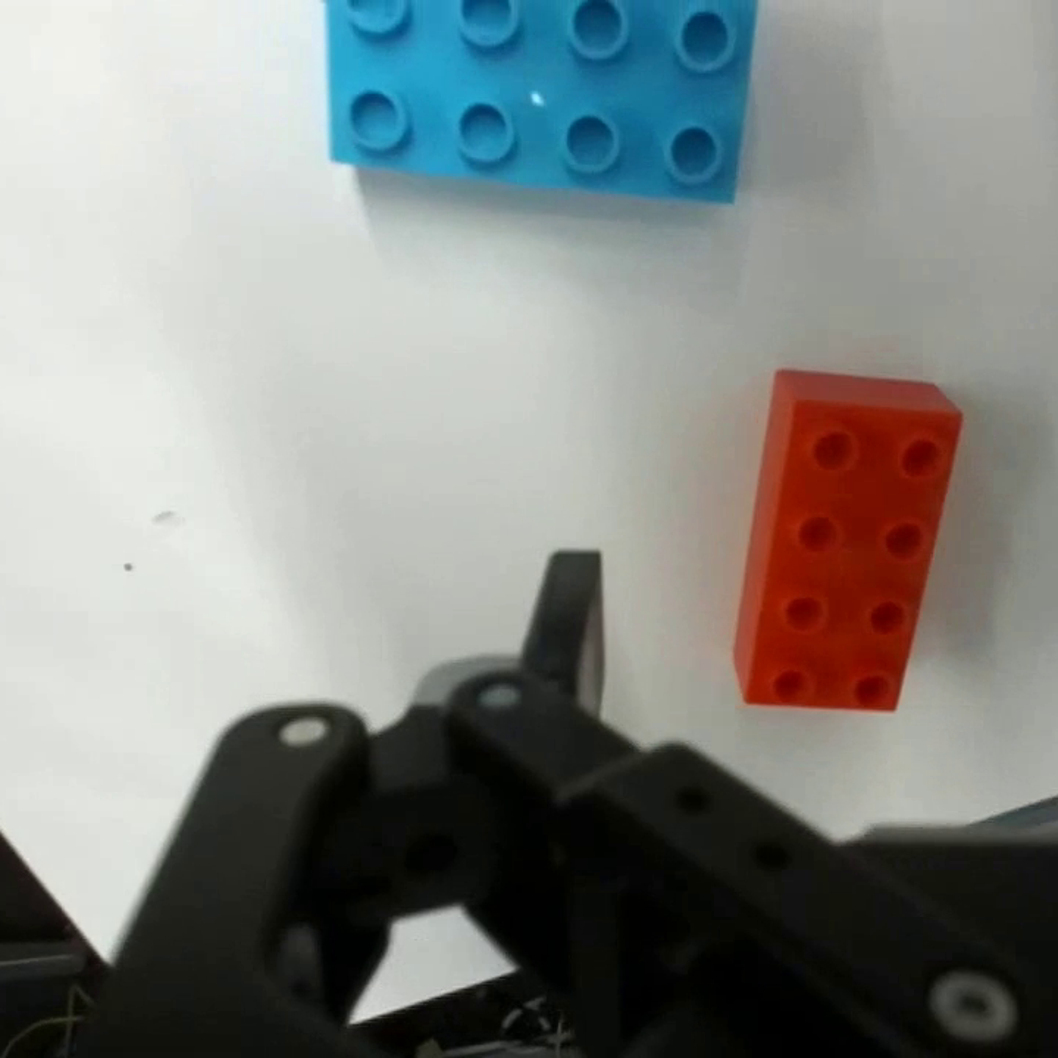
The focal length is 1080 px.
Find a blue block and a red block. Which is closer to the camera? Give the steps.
Blue block: pixel (541, 91), depth ≈ 17.5 cm
Red block: pixel (851, 551), depth ≈ 20.8 cm
Depths: 17.5 < 20.8
Closer: blue block
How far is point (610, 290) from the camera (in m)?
0.206
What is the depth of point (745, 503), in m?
0.224
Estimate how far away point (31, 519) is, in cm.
21.5
